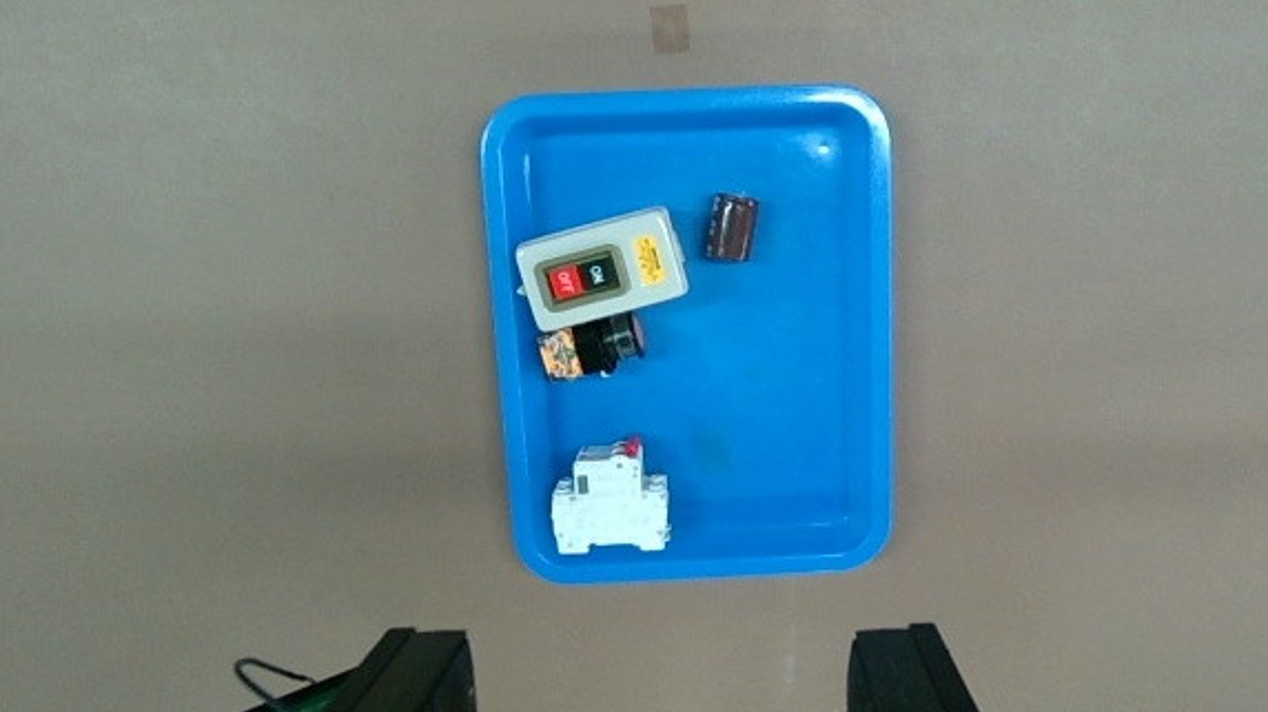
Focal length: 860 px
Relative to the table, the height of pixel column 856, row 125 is 0.019 m.
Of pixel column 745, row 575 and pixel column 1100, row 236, pixel column 745, row 575 is higher.
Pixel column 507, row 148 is 0.025 m above the table.
